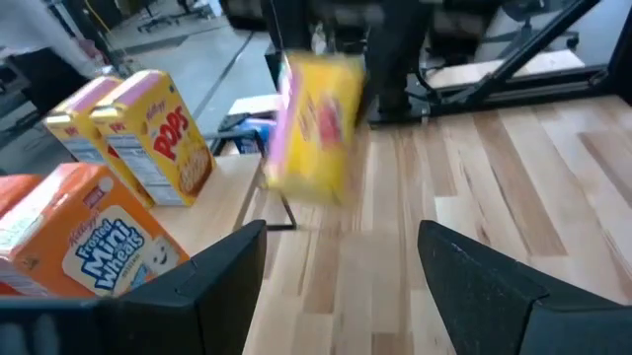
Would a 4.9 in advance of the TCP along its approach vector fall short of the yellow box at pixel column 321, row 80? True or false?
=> false
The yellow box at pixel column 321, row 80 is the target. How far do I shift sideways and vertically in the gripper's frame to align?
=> left 0.3 in, then up 1.9 in
